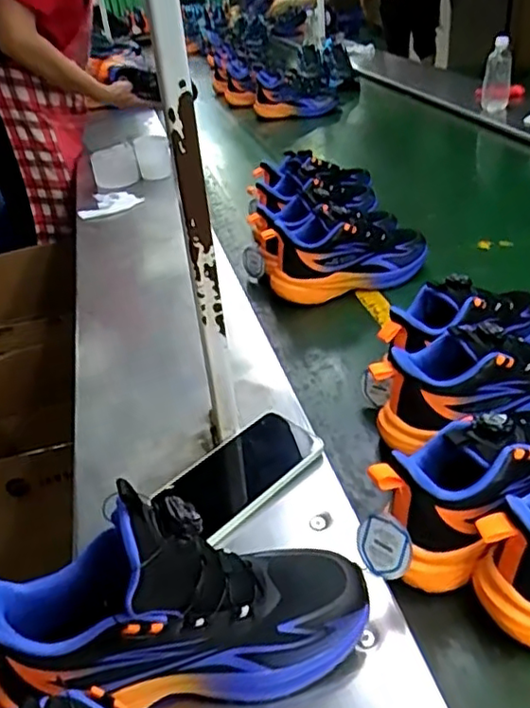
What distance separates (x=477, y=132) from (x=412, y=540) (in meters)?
1.482

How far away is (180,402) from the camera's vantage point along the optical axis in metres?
0.689

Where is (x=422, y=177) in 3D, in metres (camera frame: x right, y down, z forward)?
(0.441, -0.495, 1.721)

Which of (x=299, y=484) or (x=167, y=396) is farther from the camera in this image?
(x=167, y=396)

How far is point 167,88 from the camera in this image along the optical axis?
0.423m

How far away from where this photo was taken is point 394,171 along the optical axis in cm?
173.8

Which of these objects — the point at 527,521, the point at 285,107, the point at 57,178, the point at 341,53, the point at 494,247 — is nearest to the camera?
the point at 527,521

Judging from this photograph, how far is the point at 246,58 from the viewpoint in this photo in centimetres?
202.0

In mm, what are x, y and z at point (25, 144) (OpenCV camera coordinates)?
(-551, -483, 1425)

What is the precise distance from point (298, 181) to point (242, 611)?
30.01 inches

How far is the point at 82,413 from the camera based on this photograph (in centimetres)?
64.5

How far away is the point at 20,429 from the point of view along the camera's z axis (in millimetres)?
1366

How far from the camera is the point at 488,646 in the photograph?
0.453m

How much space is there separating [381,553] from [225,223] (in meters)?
0.781

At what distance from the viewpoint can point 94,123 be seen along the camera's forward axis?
5.348ft

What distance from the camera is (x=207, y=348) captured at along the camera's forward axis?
1.816 ft

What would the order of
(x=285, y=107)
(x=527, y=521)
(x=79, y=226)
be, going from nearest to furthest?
1. (x=527, y=521)
2. (x=79, y=226)
3. (x=285, y=107)

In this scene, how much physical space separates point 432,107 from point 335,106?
0.276 metres

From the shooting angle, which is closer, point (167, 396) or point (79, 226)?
point (167, 396)

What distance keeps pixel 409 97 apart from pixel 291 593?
68.15 inches

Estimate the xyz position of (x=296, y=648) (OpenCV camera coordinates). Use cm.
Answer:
(2.0, 18.8, 40.2)

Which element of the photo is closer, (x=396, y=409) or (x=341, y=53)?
(x=396, y=409)

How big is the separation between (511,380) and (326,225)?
1.225 ft
